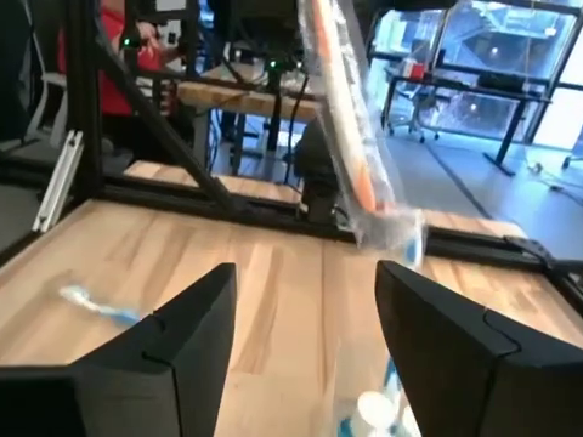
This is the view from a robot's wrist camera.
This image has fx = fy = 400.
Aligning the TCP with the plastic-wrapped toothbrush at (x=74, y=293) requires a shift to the left.
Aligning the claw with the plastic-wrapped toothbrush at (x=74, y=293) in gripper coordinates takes 22.7 cm to the left and 17.0 cm down.
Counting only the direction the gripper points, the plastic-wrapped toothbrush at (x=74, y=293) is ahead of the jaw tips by 26.8 cm.
